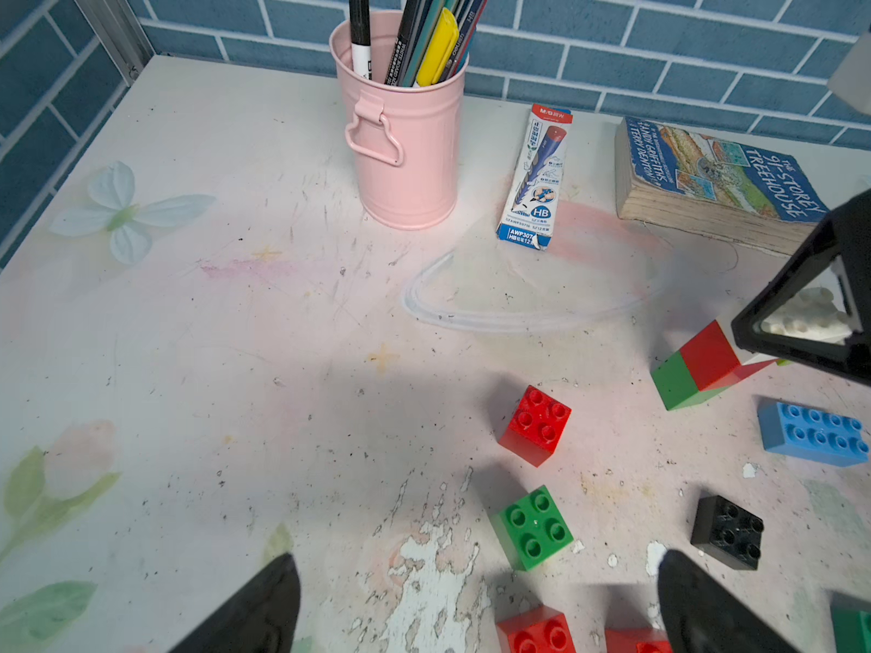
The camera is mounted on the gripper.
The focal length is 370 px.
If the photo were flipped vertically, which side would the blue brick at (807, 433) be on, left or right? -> right
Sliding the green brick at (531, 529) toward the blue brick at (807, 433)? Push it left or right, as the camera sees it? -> right
